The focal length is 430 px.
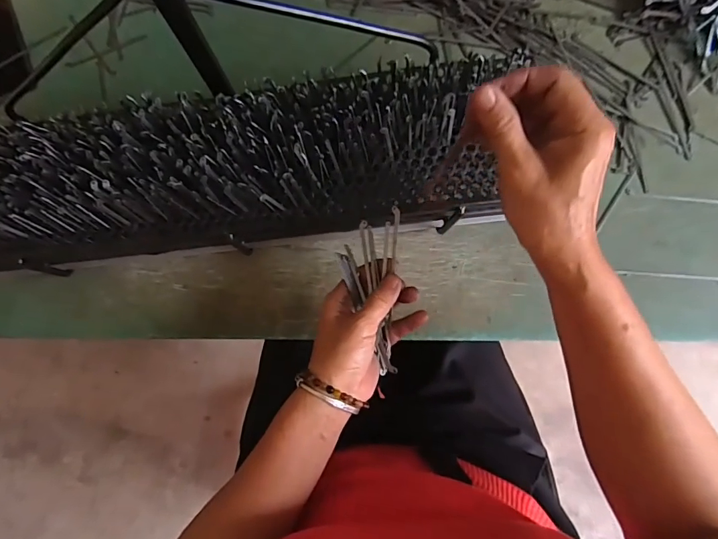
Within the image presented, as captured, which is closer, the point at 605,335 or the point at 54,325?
the point at 605,335

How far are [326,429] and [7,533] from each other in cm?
124.1

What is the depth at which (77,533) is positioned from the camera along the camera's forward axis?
3.489ft

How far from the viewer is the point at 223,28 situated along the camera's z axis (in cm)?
47.6

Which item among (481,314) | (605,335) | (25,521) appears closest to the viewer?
(605,335)

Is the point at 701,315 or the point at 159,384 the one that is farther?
the point at 159,384

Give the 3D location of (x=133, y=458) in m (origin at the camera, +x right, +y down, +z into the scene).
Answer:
(-0.561, 0.468, 1.014)

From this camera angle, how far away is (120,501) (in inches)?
40.38

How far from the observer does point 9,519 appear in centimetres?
102.3

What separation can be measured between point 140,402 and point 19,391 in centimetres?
33.8

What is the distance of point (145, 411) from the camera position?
3.422 ft

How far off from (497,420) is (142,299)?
414 mm

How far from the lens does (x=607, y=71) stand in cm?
50.2

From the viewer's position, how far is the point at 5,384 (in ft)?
3.44

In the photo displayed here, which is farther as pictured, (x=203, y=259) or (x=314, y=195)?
(x=203, y=259)

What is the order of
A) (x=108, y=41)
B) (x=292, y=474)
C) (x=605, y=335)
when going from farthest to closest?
1. (x=108, y=41)
2. (x=292, y=474)
3. (x=605, y=335)

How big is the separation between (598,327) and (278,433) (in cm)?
24.1

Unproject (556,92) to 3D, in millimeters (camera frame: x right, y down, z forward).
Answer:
(116, -106, 266)

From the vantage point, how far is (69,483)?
105.6 centimetres

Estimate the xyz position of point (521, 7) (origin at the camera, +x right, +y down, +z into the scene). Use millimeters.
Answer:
(185, -303, 511)

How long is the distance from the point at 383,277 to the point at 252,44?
33.0 centimetres

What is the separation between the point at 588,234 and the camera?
11.14 inches

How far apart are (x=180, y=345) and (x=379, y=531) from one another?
861 mm
